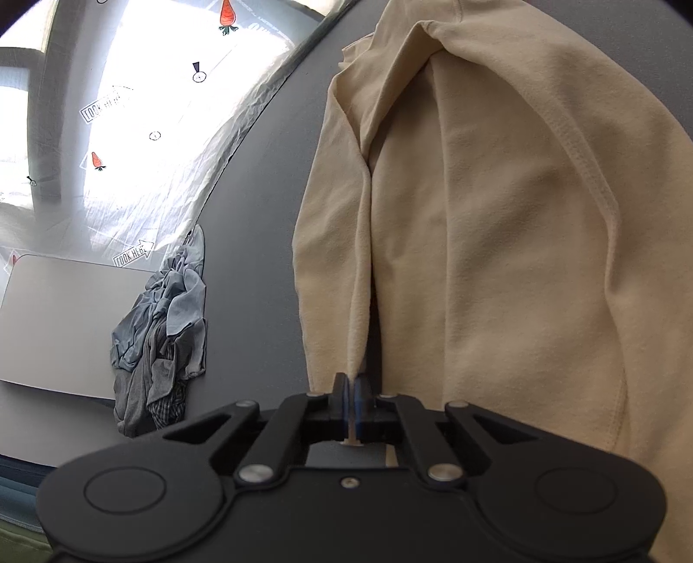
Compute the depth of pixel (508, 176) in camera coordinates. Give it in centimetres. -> That's 13.6 centimetres.
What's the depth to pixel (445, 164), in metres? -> Maybe 0.155 metres.
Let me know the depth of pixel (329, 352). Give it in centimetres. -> The depth is 17.9 centimetres.
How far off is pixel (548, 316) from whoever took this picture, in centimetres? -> Roughly 11.7 centimetres.
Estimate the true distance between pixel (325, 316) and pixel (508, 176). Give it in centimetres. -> I'd say 12.8 centimetres.
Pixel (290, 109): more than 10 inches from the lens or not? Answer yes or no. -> yes
